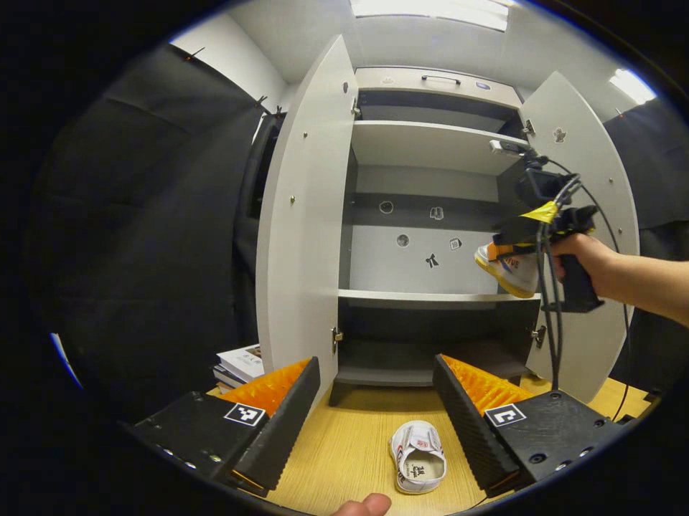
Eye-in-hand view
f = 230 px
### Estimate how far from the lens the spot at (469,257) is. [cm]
The spot at (469,257) sits about 63.4 cm away.

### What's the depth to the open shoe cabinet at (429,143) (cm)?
54.8 cm.

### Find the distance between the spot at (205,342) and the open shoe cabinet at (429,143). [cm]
Best guess: 114.1 cm.

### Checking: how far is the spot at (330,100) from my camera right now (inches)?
Somewhere near 13.2 in.

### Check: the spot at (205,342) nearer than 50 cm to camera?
no

